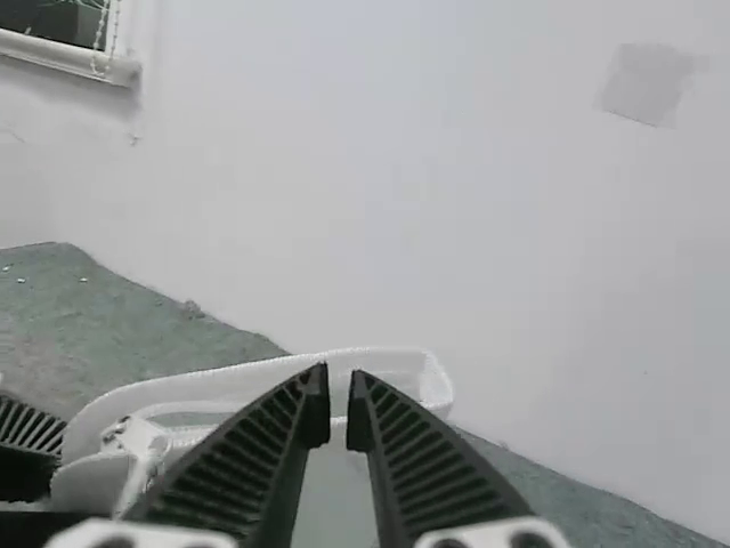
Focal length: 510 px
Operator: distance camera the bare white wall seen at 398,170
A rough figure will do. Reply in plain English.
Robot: 50 cm from the camera.
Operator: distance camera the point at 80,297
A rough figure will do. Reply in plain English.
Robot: 58 cm from the camera.
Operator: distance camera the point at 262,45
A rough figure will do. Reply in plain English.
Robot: 54 cm from the camera.
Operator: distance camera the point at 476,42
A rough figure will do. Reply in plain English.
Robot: 45 cm from the camera.
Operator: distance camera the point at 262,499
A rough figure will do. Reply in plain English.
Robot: 9 cm from the camera.
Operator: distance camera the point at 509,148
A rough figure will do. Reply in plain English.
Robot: 45 cm from the camera.
